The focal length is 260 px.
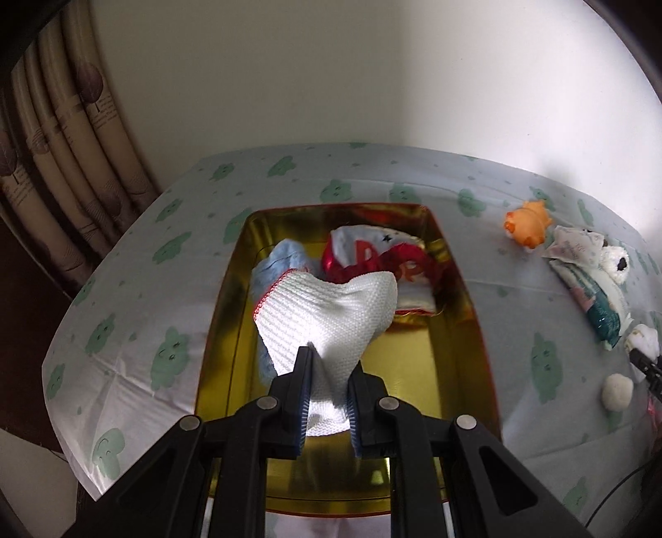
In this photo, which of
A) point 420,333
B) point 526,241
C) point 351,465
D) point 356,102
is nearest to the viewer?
point 351,465

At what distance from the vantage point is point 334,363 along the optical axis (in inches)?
4.37

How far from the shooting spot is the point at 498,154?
1.117 ft

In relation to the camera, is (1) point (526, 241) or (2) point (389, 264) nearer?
(2) point (389, 264)

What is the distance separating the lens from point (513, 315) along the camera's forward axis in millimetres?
193

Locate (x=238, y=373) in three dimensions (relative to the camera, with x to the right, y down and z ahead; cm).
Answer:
(-6.6, 6.6, 17.6)

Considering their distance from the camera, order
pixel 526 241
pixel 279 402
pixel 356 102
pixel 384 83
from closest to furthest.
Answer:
pixel 279 402
pixel 526 241
pixel 384 83
pixel 356 102

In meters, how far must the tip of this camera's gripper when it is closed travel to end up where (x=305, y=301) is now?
0.03

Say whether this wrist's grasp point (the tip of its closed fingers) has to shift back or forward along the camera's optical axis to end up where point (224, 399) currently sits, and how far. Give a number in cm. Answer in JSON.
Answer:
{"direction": "forward", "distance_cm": 2.3}

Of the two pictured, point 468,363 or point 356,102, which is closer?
point 468,363

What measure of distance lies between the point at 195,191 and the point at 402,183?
1.140ft

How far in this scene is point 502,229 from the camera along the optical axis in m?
0.26

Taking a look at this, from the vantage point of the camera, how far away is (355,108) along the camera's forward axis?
362mm

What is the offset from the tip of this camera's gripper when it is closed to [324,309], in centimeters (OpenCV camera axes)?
(-0.1, -2.3, -0.2)

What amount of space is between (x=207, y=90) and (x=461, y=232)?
534 mm

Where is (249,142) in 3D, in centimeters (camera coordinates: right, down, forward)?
(-16.3, -30.3, 46.2)

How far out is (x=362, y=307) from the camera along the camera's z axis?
126 millimetres

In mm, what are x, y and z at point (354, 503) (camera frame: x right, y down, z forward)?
(19, 143, 121)

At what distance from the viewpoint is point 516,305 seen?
19.8 cm

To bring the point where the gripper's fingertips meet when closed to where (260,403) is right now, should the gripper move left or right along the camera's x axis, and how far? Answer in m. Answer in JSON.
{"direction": "left", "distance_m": 0.021}

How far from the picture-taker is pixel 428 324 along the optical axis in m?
0.20

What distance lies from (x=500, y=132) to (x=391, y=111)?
0.20 meters

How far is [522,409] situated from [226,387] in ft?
0.76

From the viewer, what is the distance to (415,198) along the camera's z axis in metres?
0.31

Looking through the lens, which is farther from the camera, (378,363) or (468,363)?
(378,363)

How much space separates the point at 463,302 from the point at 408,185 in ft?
0.74

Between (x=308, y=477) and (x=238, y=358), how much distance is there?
103 millimetres
